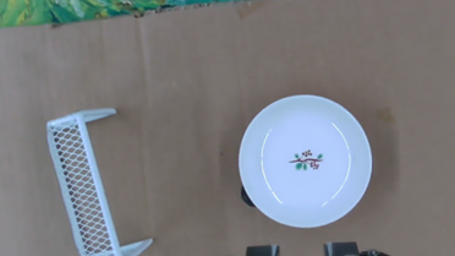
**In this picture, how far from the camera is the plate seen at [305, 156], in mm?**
434 mm.

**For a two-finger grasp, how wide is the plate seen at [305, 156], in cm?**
10.3 cm.

